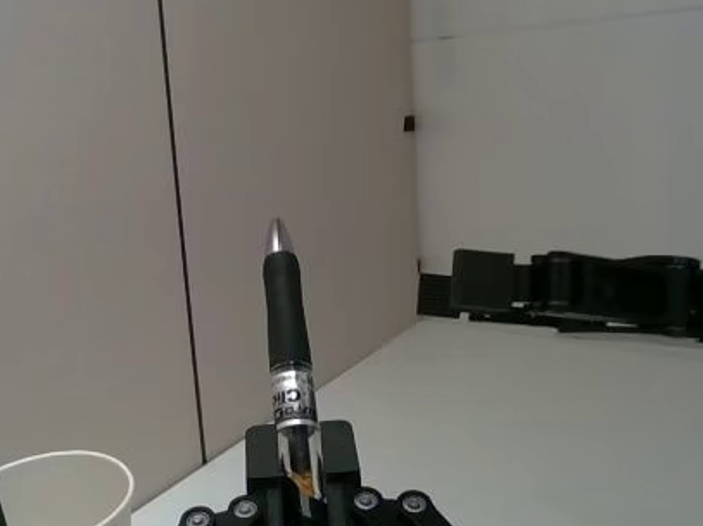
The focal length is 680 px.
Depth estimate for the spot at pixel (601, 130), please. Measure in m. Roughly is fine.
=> 0.71 m
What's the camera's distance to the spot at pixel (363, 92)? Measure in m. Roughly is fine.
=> 0.72 m
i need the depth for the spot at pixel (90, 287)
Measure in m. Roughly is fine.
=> 0.45 m
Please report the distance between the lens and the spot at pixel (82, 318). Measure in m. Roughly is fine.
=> 0.44 m
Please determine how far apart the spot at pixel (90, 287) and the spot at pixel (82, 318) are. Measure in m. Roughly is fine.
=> 0.02 m
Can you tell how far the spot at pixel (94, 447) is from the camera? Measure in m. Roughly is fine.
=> 0.47 m
